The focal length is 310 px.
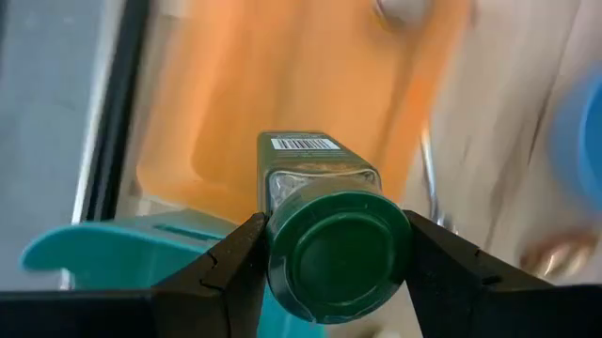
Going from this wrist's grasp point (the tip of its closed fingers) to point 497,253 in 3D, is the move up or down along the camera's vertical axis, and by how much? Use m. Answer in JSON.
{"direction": "down", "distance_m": 0.054}

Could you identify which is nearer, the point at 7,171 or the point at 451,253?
the point at 451,253

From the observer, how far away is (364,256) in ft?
0.28

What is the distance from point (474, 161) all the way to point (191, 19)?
27.8 cm

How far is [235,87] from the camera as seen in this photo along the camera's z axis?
0.883ft

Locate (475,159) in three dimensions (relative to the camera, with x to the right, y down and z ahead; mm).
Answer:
(150, -11, 265)

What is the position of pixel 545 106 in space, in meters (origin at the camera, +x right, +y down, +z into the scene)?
(0.207, -0.056, 0.258)

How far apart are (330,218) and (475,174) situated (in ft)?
0.77

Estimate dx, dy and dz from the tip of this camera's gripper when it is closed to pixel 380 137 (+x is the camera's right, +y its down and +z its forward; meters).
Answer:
(0.057, -0.049, 0.158)

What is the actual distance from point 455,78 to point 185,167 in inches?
9.88

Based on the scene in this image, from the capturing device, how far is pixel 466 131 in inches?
10.37

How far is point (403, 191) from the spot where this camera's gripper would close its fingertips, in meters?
0.18

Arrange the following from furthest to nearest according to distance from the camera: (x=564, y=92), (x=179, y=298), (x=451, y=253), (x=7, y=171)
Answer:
1. (x=7, y=171)
2. (x=564, y=92)
3. (x=451, y=253)
4. (x=179, y=298)

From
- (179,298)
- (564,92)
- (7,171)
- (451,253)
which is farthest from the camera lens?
(7,171)

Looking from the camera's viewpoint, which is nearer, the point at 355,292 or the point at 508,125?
the point at 355,292

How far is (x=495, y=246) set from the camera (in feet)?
0.89

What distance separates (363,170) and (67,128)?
29.4cm

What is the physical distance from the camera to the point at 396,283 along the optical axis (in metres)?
0.09

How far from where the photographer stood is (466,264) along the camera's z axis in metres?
0.07

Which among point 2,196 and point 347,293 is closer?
point 347,293

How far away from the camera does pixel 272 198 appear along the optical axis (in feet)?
0.34

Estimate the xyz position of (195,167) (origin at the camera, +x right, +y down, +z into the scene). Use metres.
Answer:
(-0.099, -0.004, 0.278)

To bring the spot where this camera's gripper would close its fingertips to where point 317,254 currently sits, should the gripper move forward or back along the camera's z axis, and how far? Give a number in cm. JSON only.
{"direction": "back", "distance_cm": 2.8}

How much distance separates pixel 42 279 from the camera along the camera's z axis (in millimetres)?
294

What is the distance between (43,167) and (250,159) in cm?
19.8

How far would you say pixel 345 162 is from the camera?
0.11 meters

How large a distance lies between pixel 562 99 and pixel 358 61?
17.6 cm
